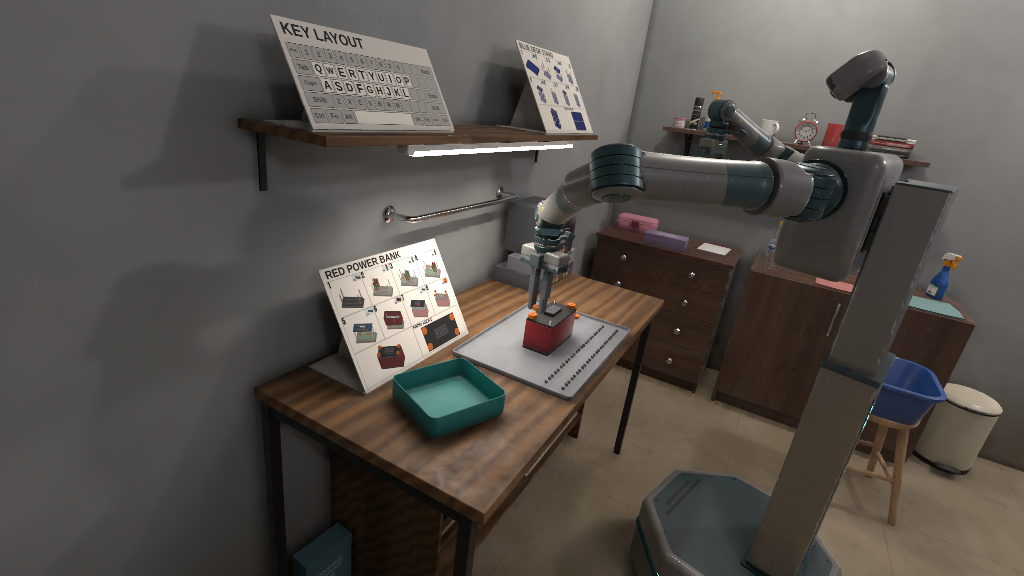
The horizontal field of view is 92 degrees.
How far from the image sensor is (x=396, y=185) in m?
1.366

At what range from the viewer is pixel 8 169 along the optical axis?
68.1cm

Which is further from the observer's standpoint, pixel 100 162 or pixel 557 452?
pixel 557 452

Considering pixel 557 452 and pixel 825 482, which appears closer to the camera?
pixel 825 482

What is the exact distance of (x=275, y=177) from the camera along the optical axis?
103.8 centimetres

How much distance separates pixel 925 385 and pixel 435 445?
6.860 ft

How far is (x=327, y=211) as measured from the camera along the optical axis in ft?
3.878

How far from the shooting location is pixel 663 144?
9.663 ft

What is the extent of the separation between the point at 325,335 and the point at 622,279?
192.4cm

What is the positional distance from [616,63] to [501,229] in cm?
123.1

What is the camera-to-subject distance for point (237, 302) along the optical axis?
1041 millimetres

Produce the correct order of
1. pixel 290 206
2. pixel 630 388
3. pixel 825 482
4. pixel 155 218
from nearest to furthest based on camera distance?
pixel 155 218 < pixel 290 206 < pixel 825 482 < pixel 630 388

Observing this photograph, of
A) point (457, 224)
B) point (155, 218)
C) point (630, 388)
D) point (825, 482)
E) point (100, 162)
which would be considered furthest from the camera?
point (630, 388)

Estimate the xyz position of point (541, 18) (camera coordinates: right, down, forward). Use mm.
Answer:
(106, -964, 1789)

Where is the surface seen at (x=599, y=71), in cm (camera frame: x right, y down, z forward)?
(41.8, -103.4, 238.8)

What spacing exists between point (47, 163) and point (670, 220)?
112.02 inches

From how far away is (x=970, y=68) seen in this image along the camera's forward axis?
2.232m

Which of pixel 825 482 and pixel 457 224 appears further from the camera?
pixel 457 224

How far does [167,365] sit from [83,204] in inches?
13.00

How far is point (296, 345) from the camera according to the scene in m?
1.212

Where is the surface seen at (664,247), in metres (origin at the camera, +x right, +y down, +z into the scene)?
(0.825, -0.219, 2.706)

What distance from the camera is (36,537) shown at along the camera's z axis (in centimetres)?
83.4

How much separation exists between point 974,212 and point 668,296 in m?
1.430
